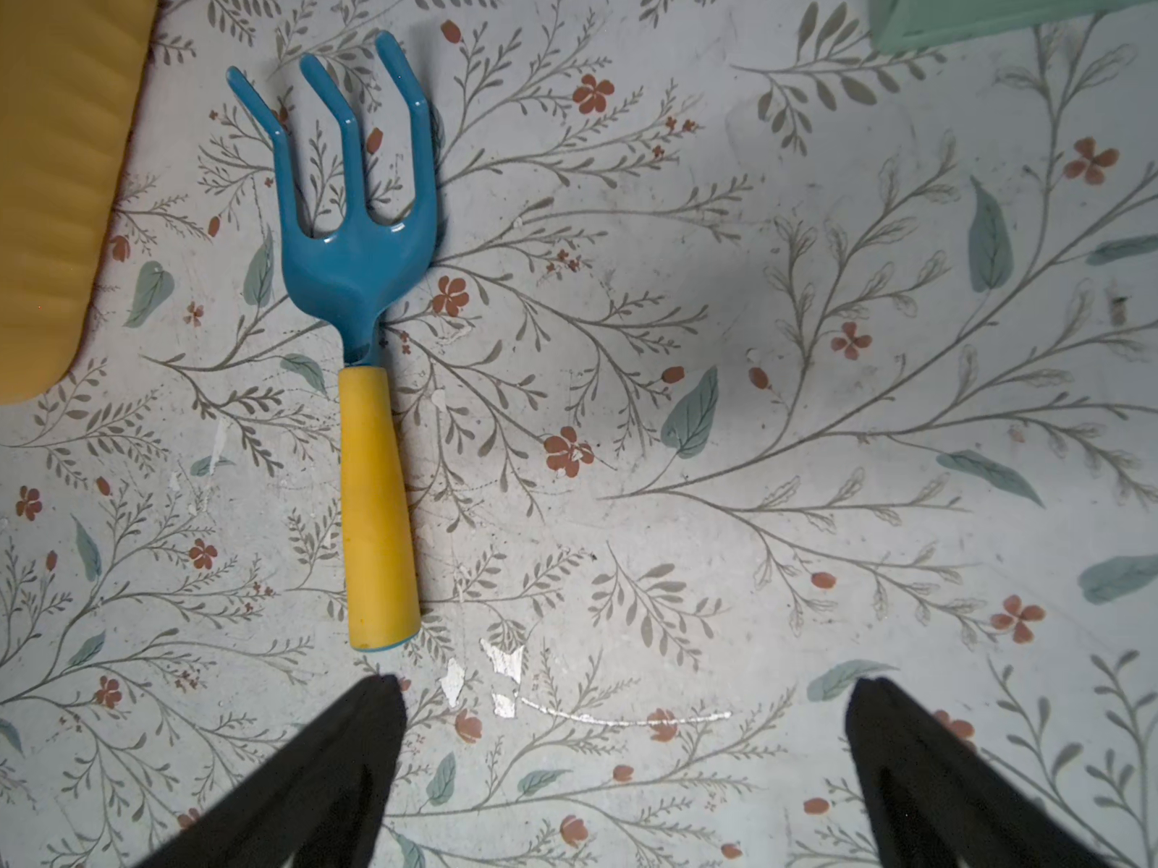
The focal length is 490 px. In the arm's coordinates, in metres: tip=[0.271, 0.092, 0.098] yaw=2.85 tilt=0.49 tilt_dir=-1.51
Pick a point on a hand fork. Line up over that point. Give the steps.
Hand fork: pixel (349, 273)
Spot straight below the gripper: (680, 566)
Offset right in the image ≈ -0.135 m
Offset up in the image ≈ 0.109 m
Image right, in the arm's axes = (cos(yaw), sin(yaw)) = (cos(2.85), sin(2.85)) = (-0.958, 0.287)
Image up, in the arm's axes = (-sin(yaw), cos(yaw)) = (-0.287, -0.958)
Move = offset right × image right + offset up × image up = -0.135 × (-0.958, 0.287) + 0.109 × (-0.287, -0.958) = (0.098, -0.143) m
Goal = tip + move = (0.271, 0.092) + (0.098, -0.143) = (0.369, -0.051) m
Distance to move = √(0.098² + (-0.143)²) = 0.173 m
Already lined up (within 0.02 m)? 0.173 ≥ 0.02, so no
